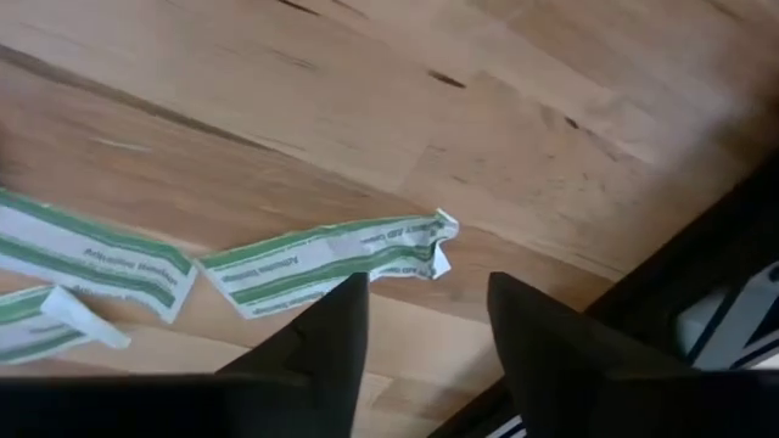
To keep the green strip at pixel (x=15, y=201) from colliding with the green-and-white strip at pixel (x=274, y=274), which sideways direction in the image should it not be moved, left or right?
Right.

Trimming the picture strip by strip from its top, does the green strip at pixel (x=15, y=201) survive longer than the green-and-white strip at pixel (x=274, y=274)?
No.

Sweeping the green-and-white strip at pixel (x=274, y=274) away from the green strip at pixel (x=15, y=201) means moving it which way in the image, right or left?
Right.

